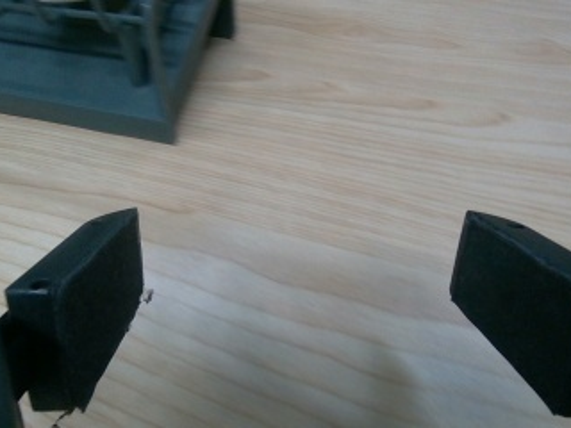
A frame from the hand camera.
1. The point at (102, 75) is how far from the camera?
It's about 169 millimeters away.
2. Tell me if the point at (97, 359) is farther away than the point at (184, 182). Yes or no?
No
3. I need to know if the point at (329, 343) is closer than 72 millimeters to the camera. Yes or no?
No
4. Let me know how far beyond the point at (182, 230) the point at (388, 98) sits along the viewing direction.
51 millimeters more distance.
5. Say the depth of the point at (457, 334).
Approximately 124 millimeters.
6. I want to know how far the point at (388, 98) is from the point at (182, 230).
About 120 millimeters apart.
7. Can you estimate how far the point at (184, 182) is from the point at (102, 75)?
66 millimeters or so.
